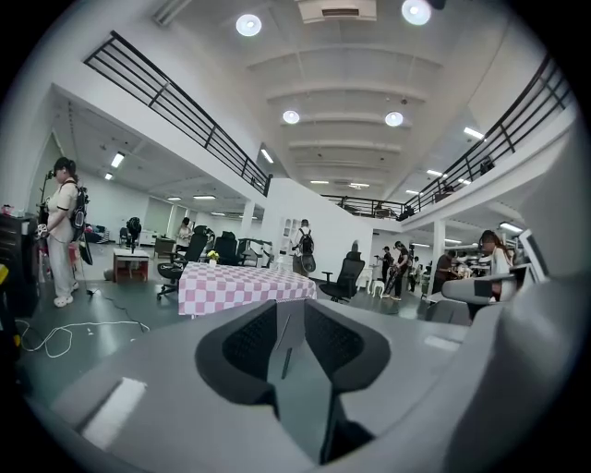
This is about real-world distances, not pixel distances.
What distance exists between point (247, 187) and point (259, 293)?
12.250ft

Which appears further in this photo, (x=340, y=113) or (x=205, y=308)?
(x=340, y=113)

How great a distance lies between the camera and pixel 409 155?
167.35 inches

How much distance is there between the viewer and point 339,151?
229.44 inches

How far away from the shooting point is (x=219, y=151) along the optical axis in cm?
296.1

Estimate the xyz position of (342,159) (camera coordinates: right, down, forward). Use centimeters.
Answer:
(256.7, -375.4, 624.4)

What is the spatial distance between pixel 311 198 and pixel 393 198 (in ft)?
16.722

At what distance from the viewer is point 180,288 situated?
0.729 m

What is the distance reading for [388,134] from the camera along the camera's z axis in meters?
4.203

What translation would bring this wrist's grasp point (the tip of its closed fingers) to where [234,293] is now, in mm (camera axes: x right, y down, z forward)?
(-424, 381, 821)

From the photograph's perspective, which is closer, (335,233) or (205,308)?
(205,308)

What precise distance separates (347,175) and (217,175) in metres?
6.660

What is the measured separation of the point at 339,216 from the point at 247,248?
10.003 feet

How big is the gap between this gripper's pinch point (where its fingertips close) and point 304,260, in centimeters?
332.7

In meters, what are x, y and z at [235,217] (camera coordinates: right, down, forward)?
(-2.652, -0.800, 6.424)

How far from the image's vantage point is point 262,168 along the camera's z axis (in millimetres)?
5404

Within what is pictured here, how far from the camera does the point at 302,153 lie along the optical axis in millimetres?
6402

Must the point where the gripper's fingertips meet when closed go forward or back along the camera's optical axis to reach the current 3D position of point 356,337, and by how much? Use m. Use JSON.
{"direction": "back", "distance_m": 0.049}

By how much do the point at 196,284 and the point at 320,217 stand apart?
4.162 meters

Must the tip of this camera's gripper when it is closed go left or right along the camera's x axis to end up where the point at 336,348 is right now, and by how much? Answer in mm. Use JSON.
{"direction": "right", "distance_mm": 22}

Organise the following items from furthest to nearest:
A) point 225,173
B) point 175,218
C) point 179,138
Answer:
point 175,218
point 225,173
point 179,138

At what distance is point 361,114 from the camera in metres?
3.802

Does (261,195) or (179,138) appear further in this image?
(261,195)

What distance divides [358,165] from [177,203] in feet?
29.633

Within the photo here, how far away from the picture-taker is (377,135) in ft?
14.594

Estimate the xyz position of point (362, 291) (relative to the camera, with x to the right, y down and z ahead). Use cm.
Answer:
(230.9, 185.7, 400.8)

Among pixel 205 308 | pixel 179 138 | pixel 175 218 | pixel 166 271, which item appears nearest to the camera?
pixel 205 308
